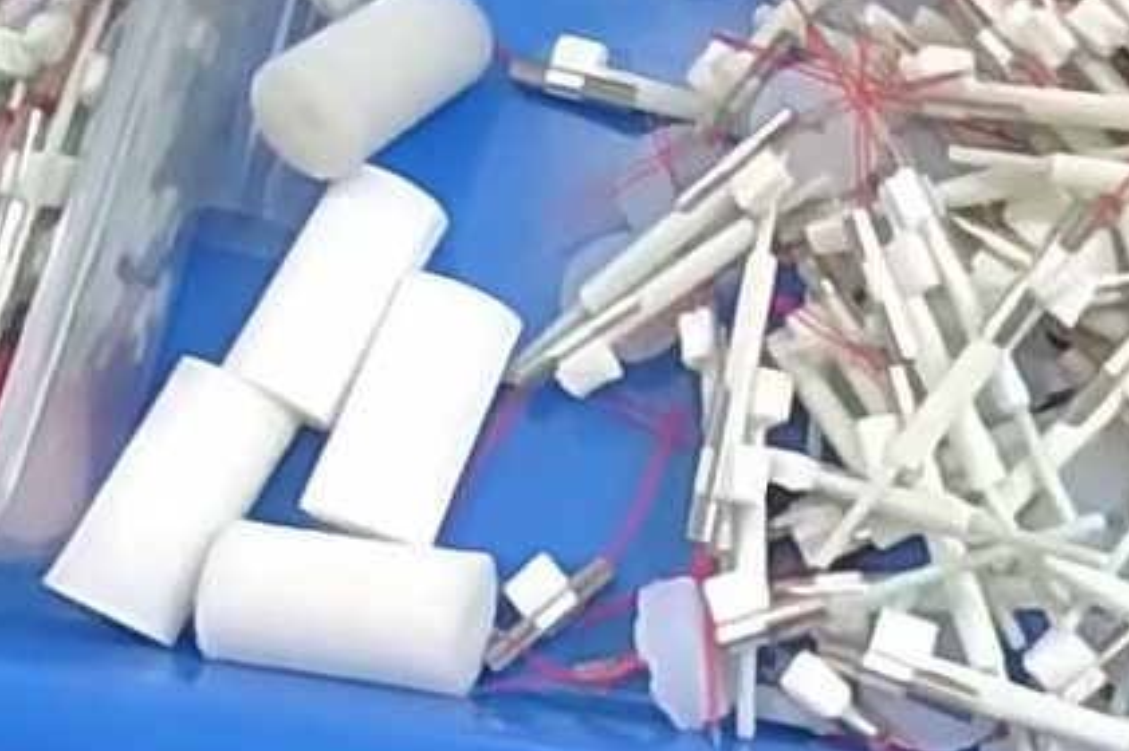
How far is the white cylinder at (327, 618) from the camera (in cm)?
25.0
